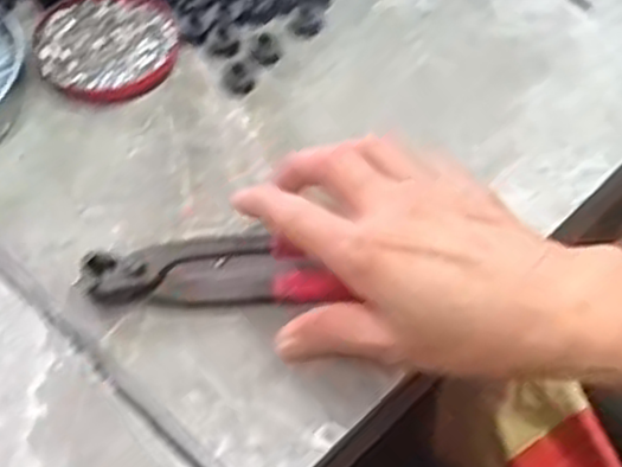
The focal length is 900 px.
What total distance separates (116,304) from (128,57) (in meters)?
0.164

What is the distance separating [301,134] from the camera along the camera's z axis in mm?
483

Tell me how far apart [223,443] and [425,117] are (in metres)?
0.218

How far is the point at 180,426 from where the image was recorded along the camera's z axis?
15.31 inches

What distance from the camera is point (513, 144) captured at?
1.614 ft

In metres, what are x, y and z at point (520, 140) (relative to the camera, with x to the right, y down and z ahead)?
(0.110, -0.049, 0.493)

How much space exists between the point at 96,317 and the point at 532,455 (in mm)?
354

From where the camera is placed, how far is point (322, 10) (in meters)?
0.538

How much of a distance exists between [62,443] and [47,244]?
10.9cm

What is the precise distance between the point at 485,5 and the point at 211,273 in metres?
0.251

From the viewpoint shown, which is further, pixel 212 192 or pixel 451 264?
pixel 212 192

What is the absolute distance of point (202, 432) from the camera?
1.273ft

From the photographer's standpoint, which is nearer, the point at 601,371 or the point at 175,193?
the point at 601,371

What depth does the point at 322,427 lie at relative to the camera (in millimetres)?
393

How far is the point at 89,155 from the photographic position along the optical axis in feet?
1.554

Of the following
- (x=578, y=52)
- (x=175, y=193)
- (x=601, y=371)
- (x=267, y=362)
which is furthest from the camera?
(x=578, y=52)

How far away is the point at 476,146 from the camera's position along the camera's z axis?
0.499m

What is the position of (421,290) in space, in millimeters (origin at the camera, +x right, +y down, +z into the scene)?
(43, 23, 358)

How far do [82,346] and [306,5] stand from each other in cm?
24.7

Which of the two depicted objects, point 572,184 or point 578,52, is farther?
point 578,52

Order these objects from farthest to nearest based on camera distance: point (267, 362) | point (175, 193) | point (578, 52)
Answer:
1. point (578, 52)
2. point (175, 193)
3. point (267, 362)

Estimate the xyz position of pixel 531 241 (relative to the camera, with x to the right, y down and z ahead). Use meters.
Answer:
(0.088, 0.003, 0.372)

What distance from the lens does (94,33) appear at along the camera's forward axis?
1.710 feet
